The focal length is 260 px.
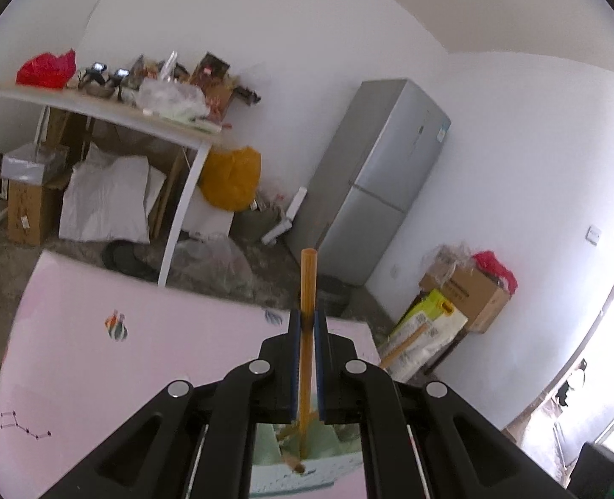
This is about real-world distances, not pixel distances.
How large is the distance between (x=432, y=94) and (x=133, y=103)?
2499mm

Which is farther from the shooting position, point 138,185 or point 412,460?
point 138,185

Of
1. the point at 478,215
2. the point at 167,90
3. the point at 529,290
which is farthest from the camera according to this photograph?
the point at 478,215

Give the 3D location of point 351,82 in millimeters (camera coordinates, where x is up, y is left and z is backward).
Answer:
(1430, -380, -1881)

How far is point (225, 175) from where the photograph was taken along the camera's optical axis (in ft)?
4.861

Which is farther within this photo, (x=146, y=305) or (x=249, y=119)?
(x=249, y=119)

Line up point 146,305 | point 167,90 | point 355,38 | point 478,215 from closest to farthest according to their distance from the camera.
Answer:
point 146,305
point 167,90
point 478,215
point 355,38

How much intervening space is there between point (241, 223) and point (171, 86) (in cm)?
118.7

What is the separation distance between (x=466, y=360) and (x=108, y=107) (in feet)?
6.984

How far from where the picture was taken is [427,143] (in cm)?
173.3

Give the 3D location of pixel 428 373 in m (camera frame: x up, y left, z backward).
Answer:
(-0.811, -0.803, -1.442)

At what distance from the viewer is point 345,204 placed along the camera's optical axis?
69.17 inches

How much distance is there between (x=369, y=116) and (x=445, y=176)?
0.755 meters

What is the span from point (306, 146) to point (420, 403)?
7.135 ft

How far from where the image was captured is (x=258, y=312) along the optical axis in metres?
0.507

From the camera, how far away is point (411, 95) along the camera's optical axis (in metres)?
1.492

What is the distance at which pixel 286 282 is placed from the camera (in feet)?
5.617

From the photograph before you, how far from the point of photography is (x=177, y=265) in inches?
45.22

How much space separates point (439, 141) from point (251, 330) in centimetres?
202.0

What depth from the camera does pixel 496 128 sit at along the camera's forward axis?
143.7 centimetres

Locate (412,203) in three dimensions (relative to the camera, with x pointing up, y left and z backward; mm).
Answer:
(381, -878, -2022)

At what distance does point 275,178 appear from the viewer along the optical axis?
6.784 ft
